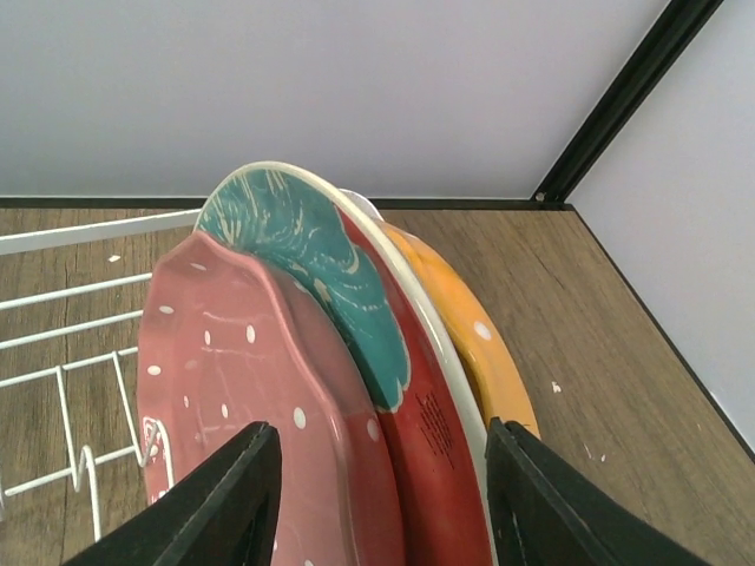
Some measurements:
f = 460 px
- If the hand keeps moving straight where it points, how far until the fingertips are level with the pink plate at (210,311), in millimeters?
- 99 millimeters or so.
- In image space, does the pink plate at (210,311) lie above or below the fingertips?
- In the frame, the pink plate at (210,311) is above the fingertips.
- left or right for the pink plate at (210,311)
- Left, I think.
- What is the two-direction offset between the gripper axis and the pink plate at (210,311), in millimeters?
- You'd move 73 millimeters to the left and 22 millimeters down.
